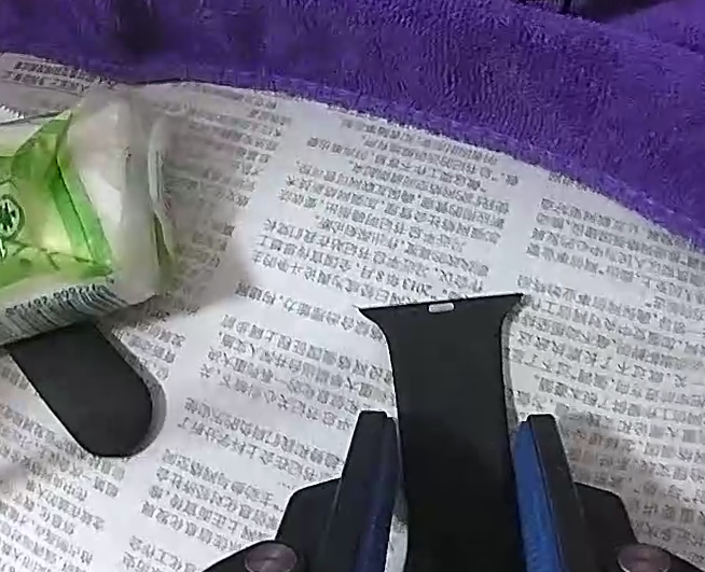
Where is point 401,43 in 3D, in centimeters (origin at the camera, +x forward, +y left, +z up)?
(13.5, -1.0, 5.2)

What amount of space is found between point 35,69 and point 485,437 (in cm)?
17.1

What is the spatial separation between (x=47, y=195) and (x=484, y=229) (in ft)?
0.313

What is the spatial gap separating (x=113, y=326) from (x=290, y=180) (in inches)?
2.09

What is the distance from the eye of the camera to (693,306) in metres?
0.126

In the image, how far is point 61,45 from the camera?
6.93 inches

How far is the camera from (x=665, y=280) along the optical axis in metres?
0.130

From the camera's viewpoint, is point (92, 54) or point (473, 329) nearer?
point (473, 329)

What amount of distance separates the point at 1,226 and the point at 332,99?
0.274 feet

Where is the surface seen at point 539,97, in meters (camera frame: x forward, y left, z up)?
(0.130, -0.038, 0.039)

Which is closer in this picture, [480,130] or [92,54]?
[480,130]

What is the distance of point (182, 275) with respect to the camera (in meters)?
0.148

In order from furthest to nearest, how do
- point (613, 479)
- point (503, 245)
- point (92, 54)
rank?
point (92, 54), point (503, 245), point (613, 479)

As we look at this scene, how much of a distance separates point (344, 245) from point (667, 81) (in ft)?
0.249

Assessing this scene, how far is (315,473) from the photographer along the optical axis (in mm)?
125

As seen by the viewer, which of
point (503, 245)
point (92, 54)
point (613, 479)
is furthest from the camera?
point (92, 54)

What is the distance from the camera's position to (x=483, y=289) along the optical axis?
0.136m

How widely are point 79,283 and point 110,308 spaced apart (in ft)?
0.041

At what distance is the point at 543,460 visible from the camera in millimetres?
99

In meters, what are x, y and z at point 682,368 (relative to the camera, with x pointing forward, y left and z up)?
(0.121, -0.066, -0.017)

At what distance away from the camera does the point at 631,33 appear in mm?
116

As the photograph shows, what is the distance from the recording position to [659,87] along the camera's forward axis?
4.48 inches
